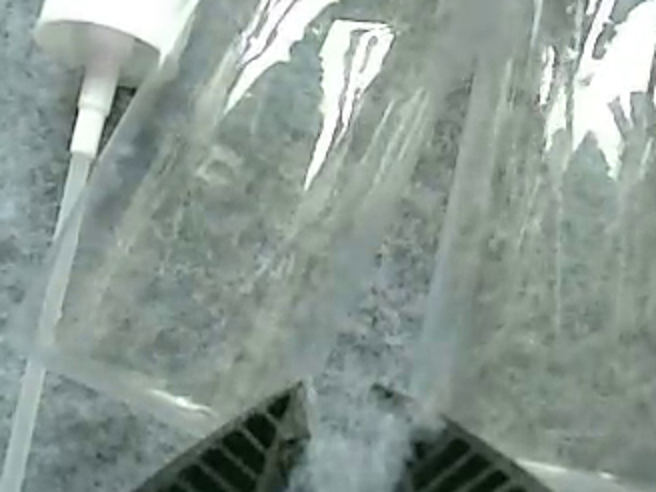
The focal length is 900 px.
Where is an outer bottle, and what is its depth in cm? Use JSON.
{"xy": [249, 179], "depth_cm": 15.5}
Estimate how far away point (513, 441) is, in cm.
14.7
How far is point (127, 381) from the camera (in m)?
0.148
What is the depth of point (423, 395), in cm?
14.9
